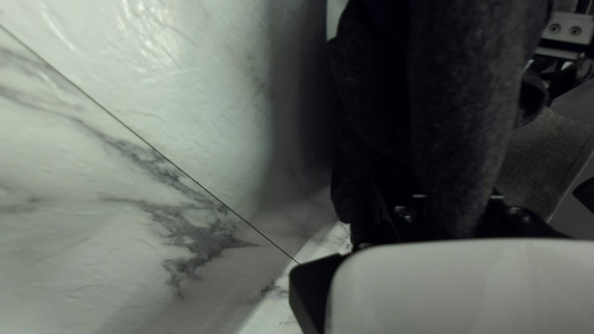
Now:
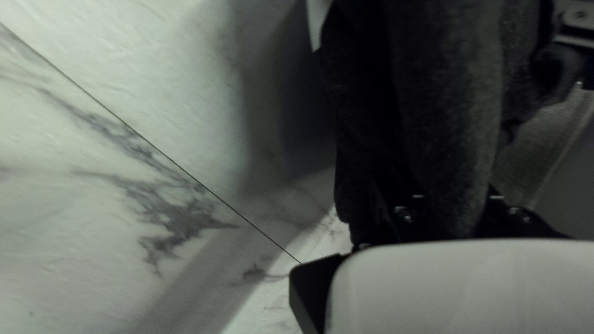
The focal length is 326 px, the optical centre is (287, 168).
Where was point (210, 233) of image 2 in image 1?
[231, 252]
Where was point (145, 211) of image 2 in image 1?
[169, 235]
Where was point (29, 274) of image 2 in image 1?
[55, 302]
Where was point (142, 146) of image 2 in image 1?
[169, 170]
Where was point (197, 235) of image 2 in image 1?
[219, 255]
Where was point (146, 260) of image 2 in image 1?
[169, 282]
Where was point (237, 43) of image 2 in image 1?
[264, 63]
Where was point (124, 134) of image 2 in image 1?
[153, 158]
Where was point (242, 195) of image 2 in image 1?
[263, 214]
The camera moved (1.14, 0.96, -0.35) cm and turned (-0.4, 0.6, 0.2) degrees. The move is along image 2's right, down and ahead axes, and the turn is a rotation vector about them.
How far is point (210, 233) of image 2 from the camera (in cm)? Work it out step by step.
In image 1: (231, 252)
Lens distortion: small
With the camera's turn undone = (231, 252) rotated by (0.4, -0.6, -0.2) degrees = (228, 250)
Parallax in x = 228 - 210 = 18 px
Pixels from centre = 228 - 287 = -59 px
Depth = (focal length × move right - pixels from centre × move ahead) / parallax = (326 × 1.14 - (-59) × (-0.35)) / 18 = (371.64 - 20.65) / 18 = 350.99 / 18 = 19.5 cm
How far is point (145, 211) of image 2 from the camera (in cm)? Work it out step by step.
In image 1: (169, 235)
Lens distortion: small
With the camera's turn undone = (169, 235) rotated by (0.4, -0.6, -0.2) degrees = (166, 233)
Parallax in y = 233 - 211 = 22 px
Pixels from centre = 233 - 168 = 65 px
Depth = (focal length × move down - pixels from centre × move ahead) / parallax = (326 × 0.96 - 65 × (-0.35)) / 22 = (312.96 - (-22.75)) / 22 = 335.71 / 22 = 15.3 cm
